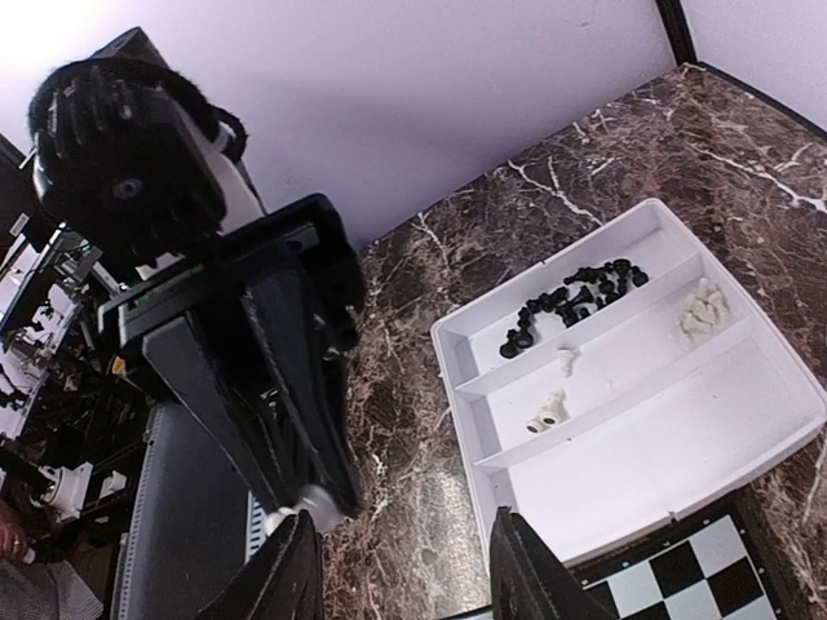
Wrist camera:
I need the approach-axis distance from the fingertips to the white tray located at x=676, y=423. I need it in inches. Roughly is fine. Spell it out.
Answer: seven inches
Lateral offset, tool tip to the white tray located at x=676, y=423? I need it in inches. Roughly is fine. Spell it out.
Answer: eight inches to the right
